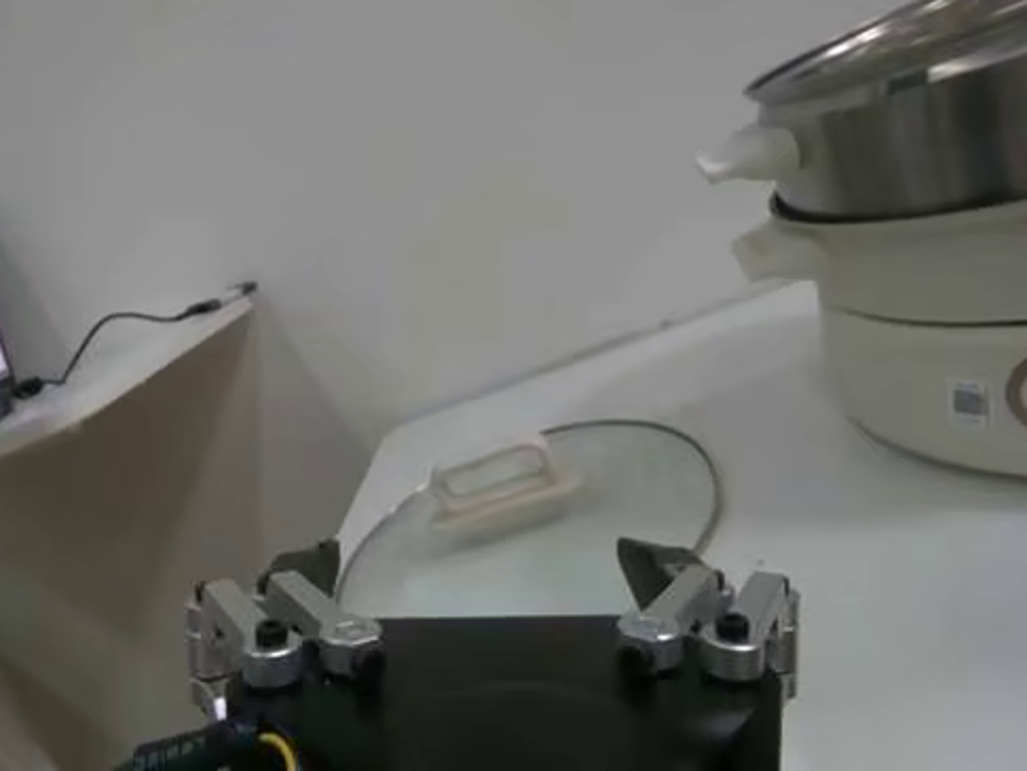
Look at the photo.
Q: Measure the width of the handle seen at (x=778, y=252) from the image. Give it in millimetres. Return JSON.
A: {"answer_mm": 31}
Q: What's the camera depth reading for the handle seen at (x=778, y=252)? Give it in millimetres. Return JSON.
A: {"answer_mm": 382}
